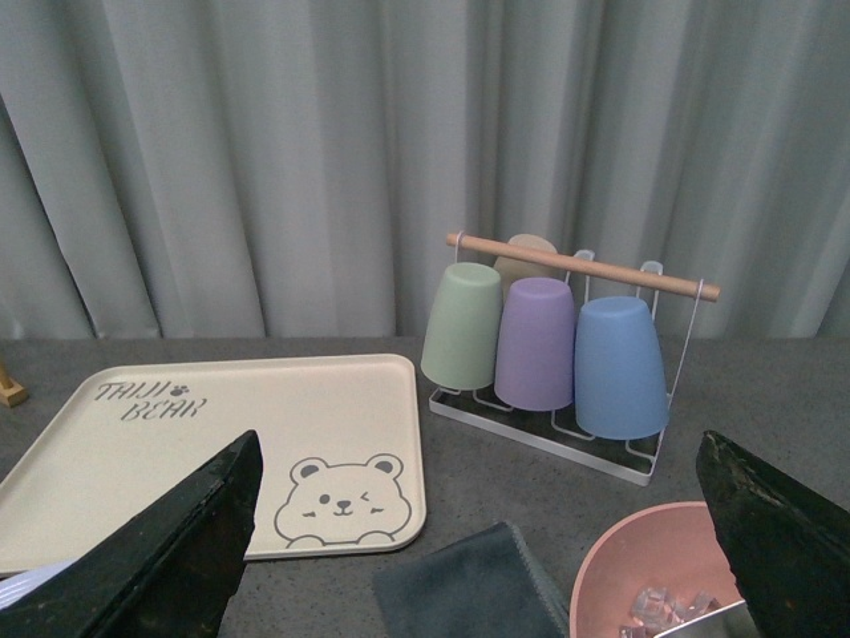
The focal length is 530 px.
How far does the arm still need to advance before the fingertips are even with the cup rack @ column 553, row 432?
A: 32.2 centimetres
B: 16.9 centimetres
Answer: A: 32.2 centimetres
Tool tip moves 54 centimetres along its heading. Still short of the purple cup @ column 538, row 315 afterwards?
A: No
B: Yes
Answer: A: No
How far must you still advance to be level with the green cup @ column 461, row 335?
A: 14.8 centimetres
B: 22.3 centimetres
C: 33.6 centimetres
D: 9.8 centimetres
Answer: C: 33.6 centimetres
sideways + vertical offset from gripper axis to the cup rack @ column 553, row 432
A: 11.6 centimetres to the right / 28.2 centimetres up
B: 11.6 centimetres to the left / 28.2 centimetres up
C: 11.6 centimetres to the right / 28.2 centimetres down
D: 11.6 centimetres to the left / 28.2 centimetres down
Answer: C: 11.6 centimetres to the right / 28.2 centimetres down
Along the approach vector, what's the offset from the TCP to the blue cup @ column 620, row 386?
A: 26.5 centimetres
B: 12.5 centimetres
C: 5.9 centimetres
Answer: A: 26.5 centimetres
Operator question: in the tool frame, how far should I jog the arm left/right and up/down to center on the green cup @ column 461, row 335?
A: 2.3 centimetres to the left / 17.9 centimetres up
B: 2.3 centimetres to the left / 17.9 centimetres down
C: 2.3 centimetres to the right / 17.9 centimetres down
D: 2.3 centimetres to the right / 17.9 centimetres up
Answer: C: 2.3 centimetres to the right / 17.9 centimetres down
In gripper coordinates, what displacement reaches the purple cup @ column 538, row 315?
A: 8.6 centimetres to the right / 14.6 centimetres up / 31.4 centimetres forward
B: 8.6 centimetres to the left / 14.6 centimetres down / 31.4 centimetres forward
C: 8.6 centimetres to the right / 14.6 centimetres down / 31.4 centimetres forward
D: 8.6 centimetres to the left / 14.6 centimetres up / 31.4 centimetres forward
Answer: C: 8.6 centimetres to the right / 14.6 centimetres down / 31.4 centimetres forward
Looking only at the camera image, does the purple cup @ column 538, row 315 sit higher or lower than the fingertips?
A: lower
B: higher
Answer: B: higher
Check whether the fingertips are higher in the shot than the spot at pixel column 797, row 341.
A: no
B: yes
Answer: A: no
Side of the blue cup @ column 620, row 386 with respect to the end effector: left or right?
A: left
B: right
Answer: B: right
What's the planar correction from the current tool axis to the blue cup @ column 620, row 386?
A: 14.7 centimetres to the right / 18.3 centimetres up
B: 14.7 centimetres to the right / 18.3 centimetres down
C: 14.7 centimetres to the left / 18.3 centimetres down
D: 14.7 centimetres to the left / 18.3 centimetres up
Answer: B: 14.7 centimetres to the right / 18.3 centimetres down
